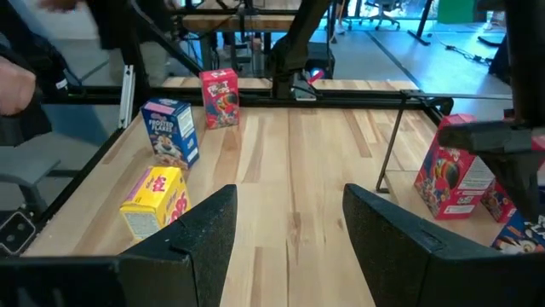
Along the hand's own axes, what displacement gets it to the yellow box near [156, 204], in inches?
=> In the end effector's own frame, reaching the yellow box near [156, 204] takes a move of 5.2 inches to the left, 3.8 inches down and 6.1 inches forward.
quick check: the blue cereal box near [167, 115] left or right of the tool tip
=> I'm going with left.
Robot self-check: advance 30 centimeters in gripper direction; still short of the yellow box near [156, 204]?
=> no
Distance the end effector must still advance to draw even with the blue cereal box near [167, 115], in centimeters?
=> About 34.9 centimeters, forward only.
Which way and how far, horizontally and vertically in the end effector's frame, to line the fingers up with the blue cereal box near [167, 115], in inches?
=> It's 7.2 inches to the left and 1.9 inches down in the gripper's frame.
